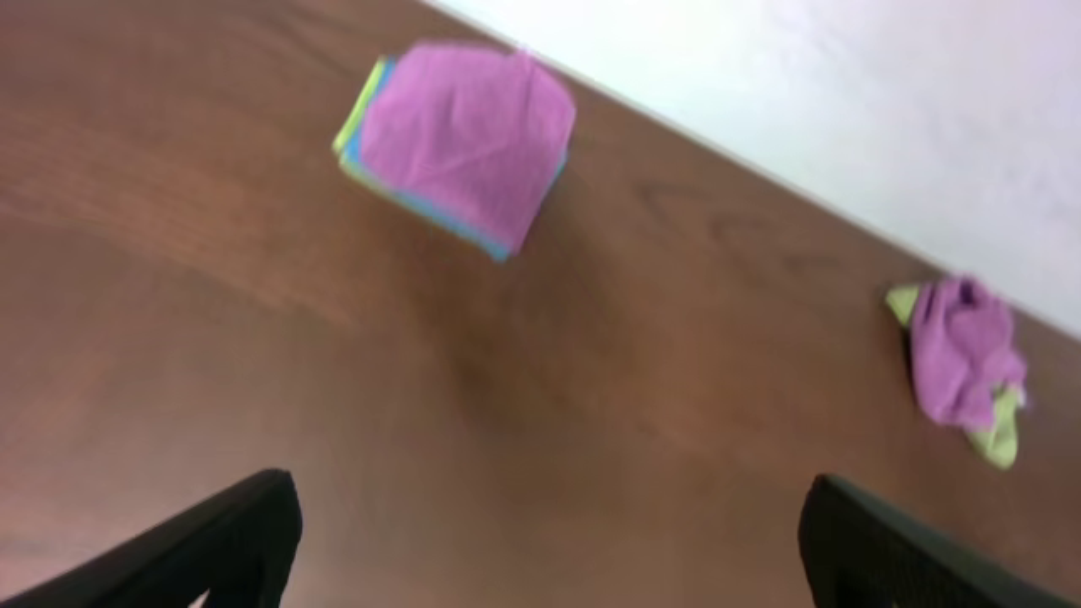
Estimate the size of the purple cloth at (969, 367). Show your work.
Actual size: about 17.5 cm
Opposite edges: (964, 280), (973, 430)
Apparent size = sqrt((973 - 964)^2 + (430 - 280)^2) = 150 px
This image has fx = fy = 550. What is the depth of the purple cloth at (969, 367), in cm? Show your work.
Distance from the camera = focal length * actual size / apparent size = 550 * 17.5 / 150 = 64.2 cm
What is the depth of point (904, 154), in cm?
62.8
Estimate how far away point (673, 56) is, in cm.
58.6
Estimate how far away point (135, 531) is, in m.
0.340
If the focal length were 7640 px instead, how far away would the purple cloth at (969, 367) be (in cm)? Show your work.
Distance from the camera = focal length * actual size / apparent size = 7640 * 17.5 / 150 = 891.3 cm
